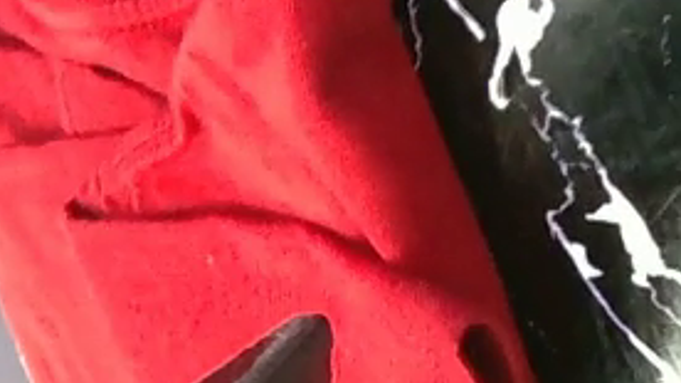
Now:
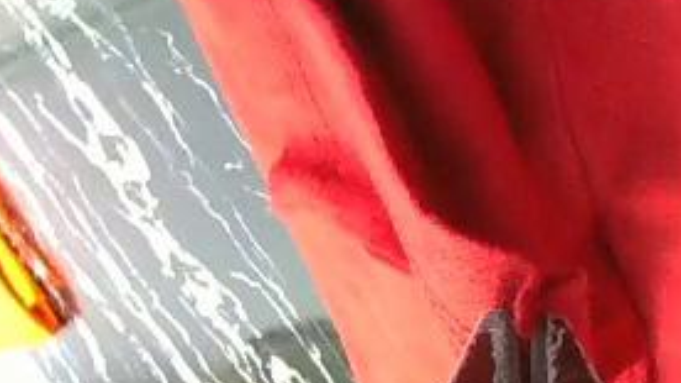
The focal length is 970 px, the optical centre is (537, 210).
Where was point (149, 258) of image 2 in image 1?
out of view
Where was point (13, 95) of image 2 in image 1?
out of view
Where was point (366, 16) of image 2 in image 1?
out of view
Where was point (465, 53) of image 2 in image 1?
out of view
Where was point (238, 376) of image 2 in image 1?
out of view
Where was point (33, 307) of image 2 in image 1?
out of view
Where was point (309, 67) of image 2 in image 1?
out of view
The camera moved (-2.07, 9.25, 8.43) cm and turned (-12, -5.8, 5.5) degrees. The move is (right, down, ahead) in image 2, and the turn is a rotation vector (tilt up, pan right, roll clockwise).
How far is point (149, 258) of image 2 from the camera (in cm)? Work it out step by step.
Same point in image 1: out of view, so can't triangulate
Estimated depth ≈ 46.2 cm
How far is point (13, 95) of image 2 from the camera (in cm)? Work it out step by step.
Same point in image 1: out of view, so can't triangulate
Estimated depth ≈ 46.5 cm
